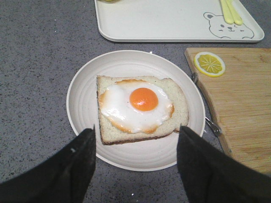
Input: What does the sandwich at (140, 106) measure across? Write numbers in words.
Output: thirteen centimetres
